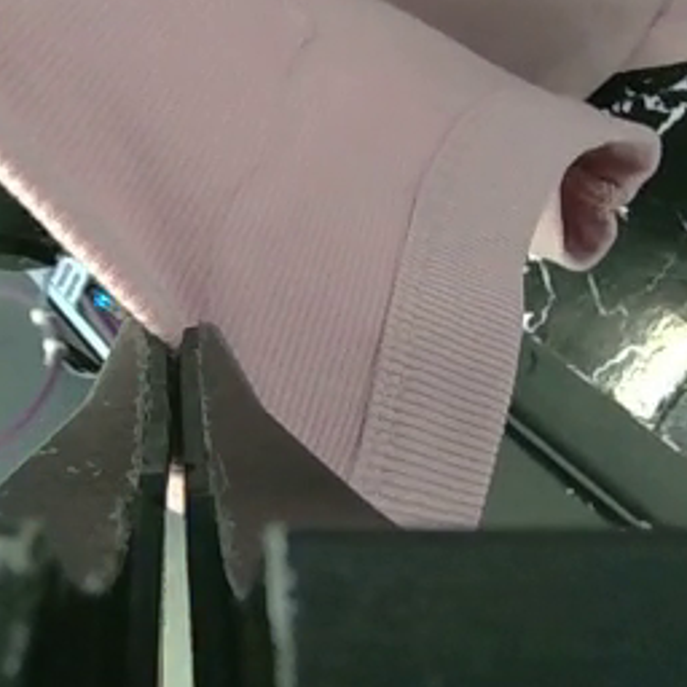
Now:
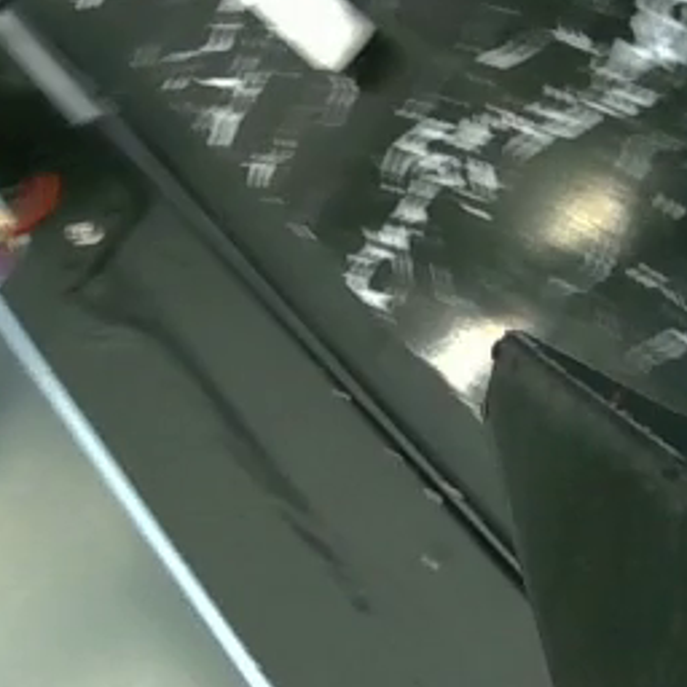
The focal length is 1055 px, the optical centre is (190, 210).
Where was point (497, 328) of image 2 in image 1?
[669, 336]
